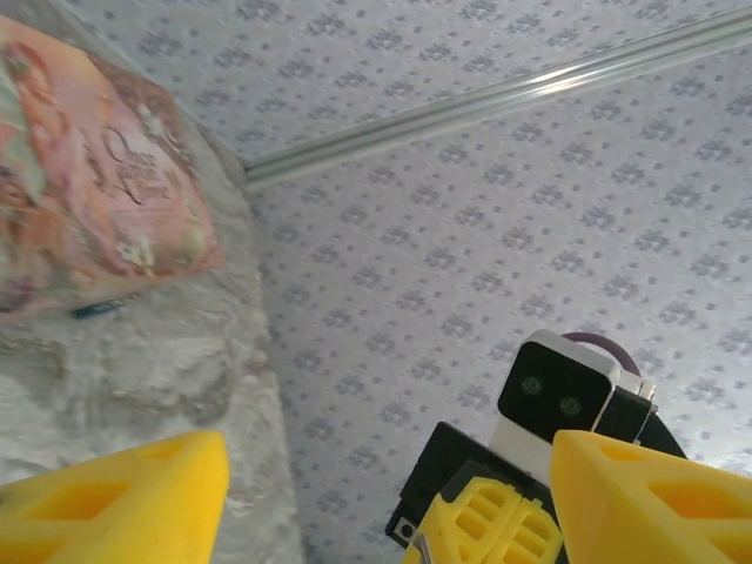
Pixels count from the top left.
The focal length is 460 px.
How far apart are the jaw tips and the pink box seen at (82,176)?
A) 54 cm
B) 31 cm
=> B) 31 cm
